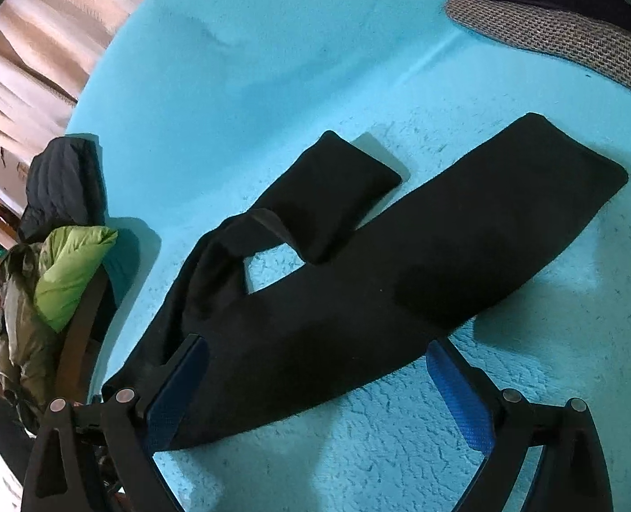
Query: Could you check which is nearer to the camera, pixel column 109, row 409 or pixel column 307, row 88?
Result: Pixel column 109, row 409.
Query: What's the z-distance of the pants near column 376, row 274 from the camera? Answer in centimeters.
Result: 16.4 cm.
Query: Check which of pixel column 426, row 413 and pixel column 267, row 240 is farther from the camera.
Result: Pixel column 267, row 240.
